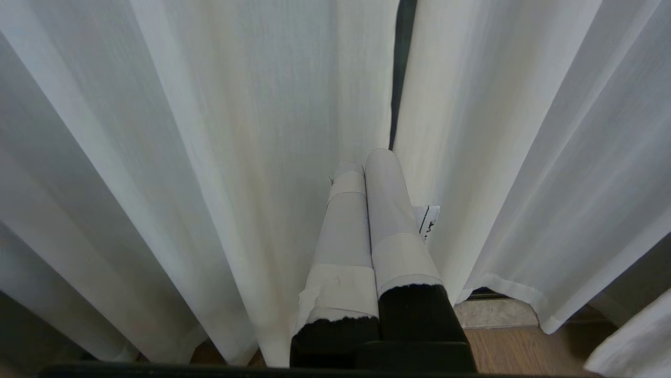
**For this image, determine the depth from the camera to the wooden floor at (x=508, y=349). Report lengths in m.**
Roughly 0.84 m from the viewpoint.

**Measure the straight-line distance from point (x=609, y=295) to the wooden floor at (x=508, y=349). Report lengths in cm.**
Straight line: 28 cm.

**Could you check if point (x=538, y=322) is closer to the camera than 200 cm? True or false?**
True

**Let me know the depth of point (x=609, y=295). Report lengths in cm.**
It's about 83 cm away.

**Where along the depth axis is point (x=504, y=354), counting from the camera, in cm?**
Somewhere near 83 cm.

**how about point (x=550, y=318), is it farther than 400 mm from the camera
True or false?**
True

